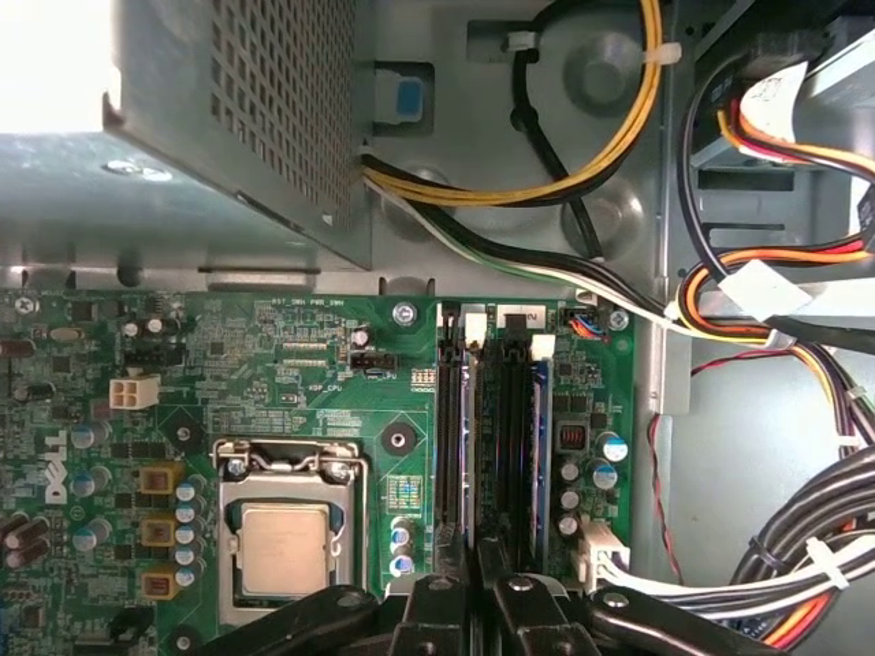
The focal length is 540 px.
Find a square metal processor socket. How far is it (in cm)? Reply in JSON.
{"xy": [280, 548], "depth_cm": 18.3}
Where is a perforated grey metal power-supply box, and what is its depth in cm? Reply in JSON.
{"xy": [234, 152], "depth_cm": 7.0}
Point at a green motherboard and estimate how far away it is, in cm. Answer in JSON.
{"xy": [302, 361], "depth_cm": 18.7}
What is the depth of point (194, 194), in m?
0.069
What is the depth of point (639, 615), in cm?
9.4
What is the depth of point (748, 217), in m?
0.187
